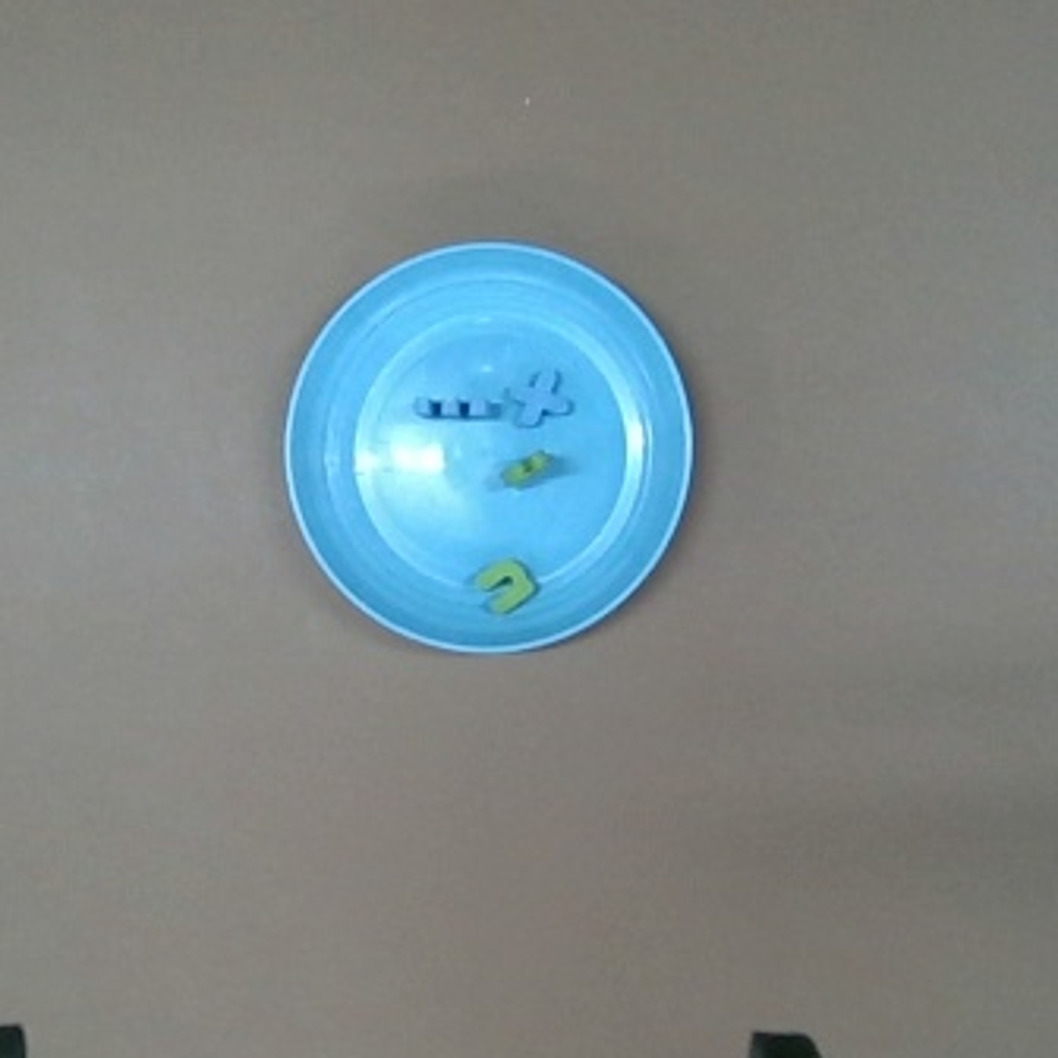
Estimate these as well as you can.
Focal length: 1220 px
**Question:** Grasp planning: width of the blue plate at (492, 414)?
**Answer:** 19.9 cm.

